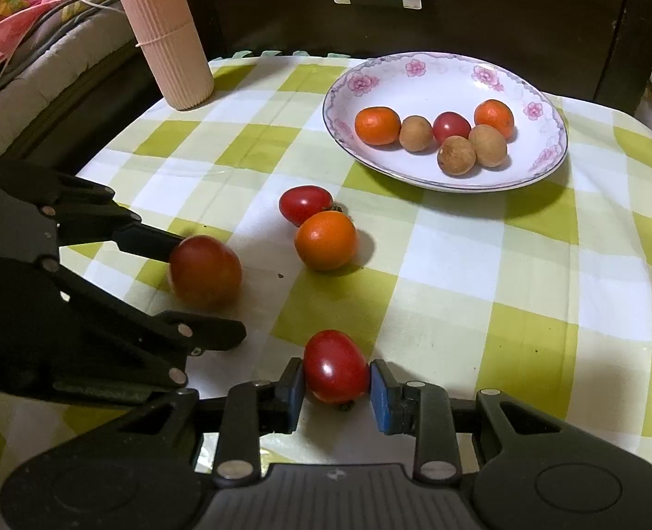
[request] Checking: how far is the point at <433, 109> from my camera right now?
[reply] 0.260m
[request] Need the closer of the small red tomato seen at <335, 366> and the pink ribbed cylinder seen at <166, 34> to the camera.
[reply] The small red tomato
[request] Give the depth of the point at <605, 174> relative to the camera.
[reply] 0.204m
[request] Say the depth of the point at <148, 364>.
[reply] 0.101m
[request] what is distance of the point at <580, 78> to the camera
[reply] 0.226m
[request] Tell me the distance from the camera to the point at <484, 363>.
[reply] 0.159m
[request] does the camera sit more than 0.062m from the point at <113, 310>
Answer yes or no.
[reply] Yes
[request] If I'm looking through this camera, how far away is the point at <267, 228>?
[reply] 0.225m
